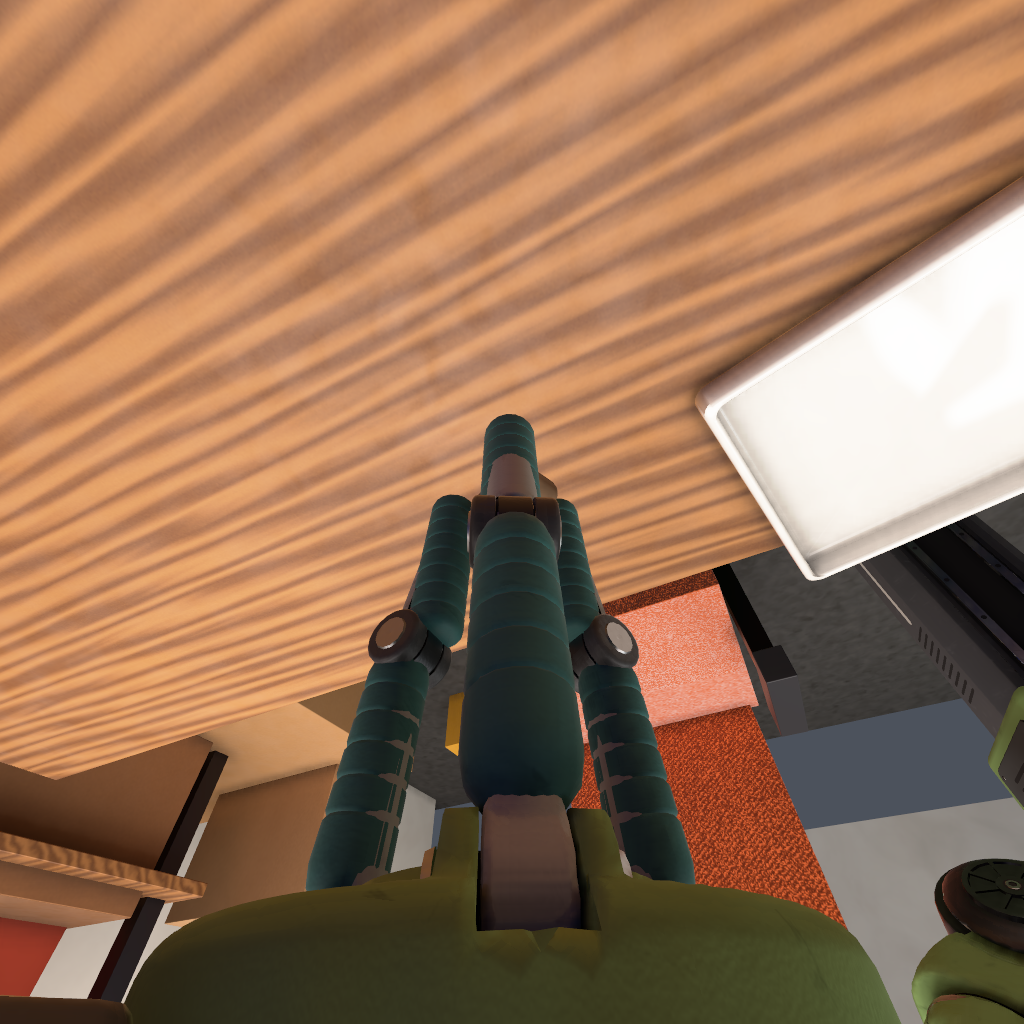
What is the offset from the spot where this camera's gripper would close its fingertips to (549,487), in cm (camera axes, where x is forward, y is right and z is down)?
(0.3, 1.3, -0.7)

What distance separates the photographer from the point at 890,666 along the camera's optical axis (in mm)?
1932

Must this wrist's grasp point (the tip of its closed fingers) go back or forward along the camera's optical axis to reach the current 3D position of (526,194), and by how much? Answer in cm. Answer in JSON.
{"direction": "forward", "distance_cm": 10.5}

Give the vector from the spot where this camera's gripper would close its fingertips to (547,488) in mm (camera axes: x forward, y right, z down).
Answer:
(2, 12, -7)

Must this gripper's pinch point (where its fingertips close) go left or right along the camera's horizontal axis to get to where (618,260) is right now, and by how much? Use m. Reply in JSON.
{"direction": "right", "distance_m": 0.061}

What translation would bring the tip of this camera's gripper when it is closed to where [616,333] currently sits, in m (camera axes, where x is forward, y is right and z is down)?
(0.151, 0.066, -0.110)

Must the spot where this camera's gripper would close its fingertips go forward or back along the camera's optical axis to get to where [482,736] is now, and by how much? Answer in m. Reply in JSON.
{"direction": "back", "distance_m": 0.084}

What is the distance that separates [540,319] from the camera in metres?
0.275

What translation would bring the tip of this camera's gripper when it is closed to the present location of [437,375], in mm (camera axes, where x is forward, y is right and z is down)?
(166, -47, -89)

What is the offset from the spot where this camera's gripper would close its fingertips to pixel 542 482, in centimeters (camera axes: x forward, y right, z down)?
(0.1, 1.0, -0.9)

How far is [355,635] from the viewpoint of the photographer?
475 millimetres

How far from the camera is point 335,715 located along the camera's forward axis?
3.394 feet

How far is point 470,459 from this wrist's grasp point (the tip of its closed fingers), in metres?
0.213

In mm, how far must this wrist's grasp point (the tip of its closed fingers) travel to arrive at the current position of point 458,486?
228

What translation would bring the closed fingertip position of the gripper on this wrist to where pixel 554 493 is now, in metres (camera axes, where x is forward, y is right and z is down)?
(0.003, 0.014, -0.006)

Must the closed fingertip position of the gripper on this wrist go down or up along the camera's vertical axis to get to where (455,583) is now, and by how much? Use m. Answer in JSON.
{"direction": "down", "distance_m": 0.018}

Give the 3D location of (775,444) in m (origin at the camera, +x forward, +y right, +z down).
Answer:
(0.330, 0.191, -0.049)
